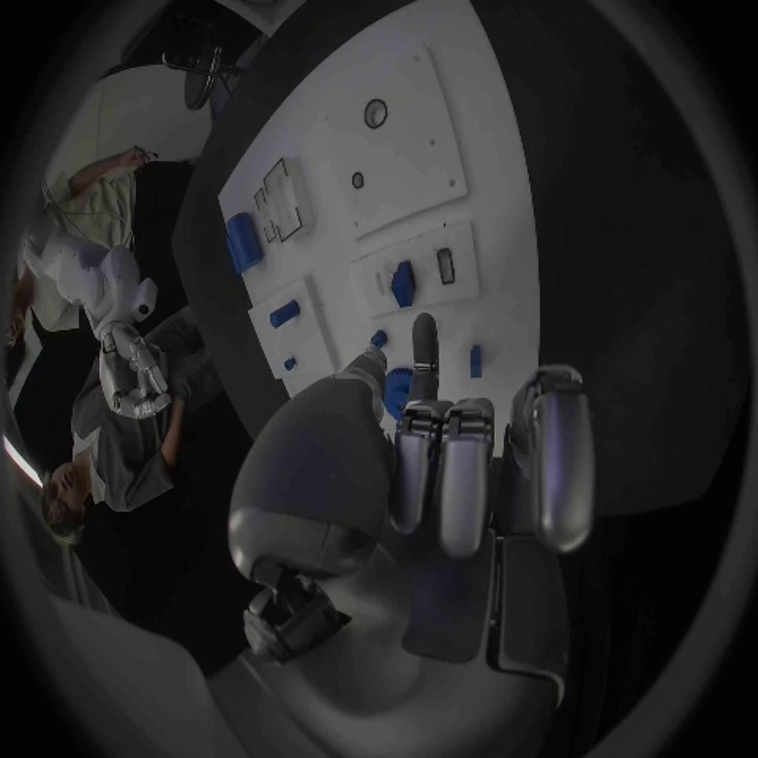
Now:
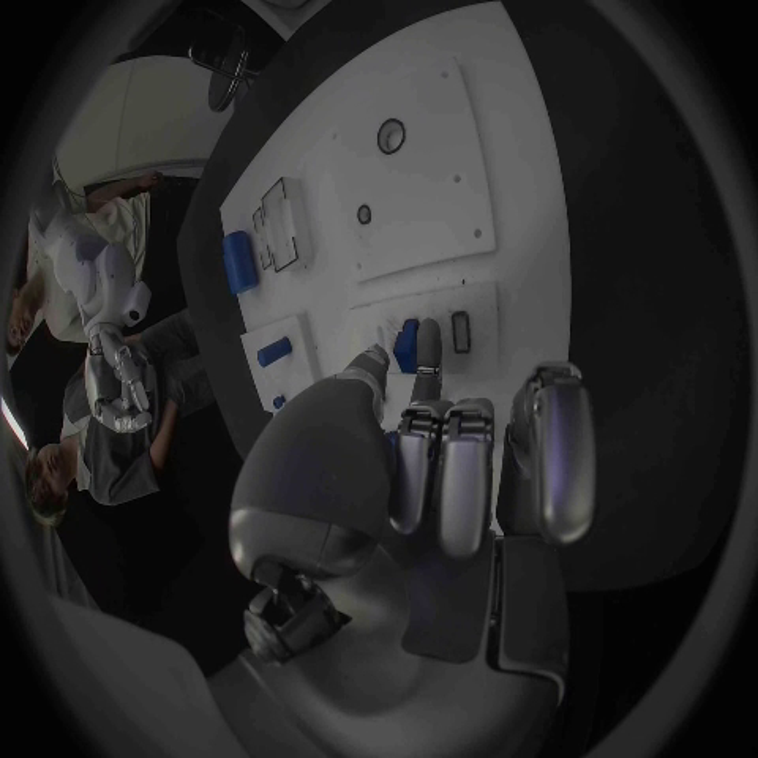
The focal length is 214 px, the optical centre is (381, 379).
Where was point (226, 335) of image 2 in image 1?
[232, 316]
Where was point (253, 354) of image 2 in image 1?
[263, 322]
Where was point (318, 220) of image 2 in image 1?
[316, 191]
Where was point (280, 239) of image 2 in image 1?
[282, 212]
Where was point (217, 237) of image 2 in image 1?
[217, 224]
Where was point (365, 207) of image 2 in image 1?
[358, 174]
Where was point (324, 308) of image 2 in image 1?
[327, 267]
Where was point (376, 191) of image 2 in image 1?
[367, 160]
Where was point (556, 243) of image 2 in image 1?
[519, 184]
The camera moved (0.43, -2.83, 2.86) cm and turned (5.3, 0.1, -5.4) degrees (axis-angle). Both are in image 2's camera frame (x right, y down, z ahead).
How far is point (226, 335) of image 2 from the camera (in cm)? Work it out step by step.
Match in image 1: (232, 316)
Lens distortion: too large to triangulate
Depth by eye: about 34.5 cm
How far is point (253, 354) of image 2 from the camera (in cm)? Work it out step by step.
Match in image 1: (263, 322)
Lens distortion: too large to triangulate
Depth by eye: about 27.3 cm
